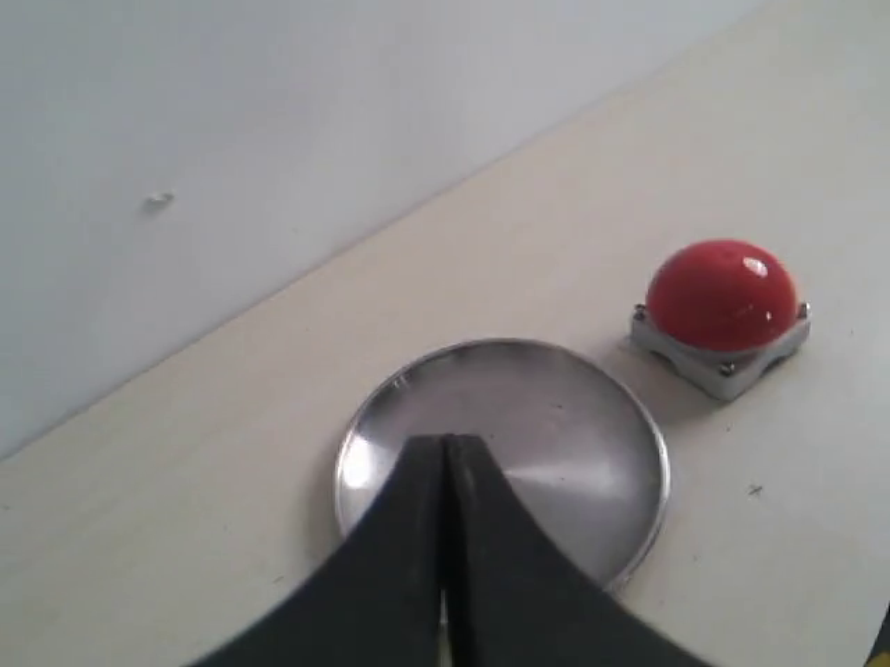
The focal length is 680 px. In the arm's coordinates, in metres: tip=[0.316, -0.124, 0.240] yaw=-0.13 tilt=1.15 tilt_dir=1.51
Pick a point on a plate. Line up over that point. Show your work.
Plate: pixel (558, 417)
Where the gripper would land: below the image
Gap right in the image: about 0.029 m
Gap up in the image: about 0.200 m
Image right, in the arm's axes = (cos(yaw), sin(yaw)) = (cos(-0.13), sin(-0.13)) = (0.992, -0.130)
Image up, in the arm's axes = (-sin(yaw), cos(yaw)) = (0.130, 0.992)
Move = gap right * image right + gap up * image up = 0.029 * (0.992, -0.130) + 0.200 * (0.130, 0.992) = (0.055, 0.195) m
New position = tip + move = (0.316, -0.124) + (0.055, 0.195) = (0.371, 0.071) m
Distance to move = sqrt(0.055^2 + 0.195^2) = 0.203 m
Lined up to begin with (within 0.02 m)? 0.203 >= 0.02, so no
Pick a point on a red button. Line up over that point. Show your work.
Red button: pixel (721, 293)
Where the gripper would land: below the image
Gap right in the image: about 0.134 m
Gap up in the image: about 0.236 m
Image right, in the arm's axes = (cos(yaw), sin(yaw)) = (cos(-0.13), sin(-0.13)) = (0.992, -0.130)
Image up, in the arm's axes = (-sin(yaw), cos(yaw)) = (0.130, 0.992)
Move = gap right * image right + gap up * image up = 0.134 * (0.992, -0.130) + 0.236 * (0.130, 0.992) = (0.164, 0.217) m
New position = tip + move = (0.316, -0.124) + (0.164, 0.217) = (0.480, 0.093) m
Distance to move = sqrt(0.164^2 + 0.217^2) = 0.272 m
Lined up to begin with (within 0.02 m)? 0.272 >= 0.02, so no
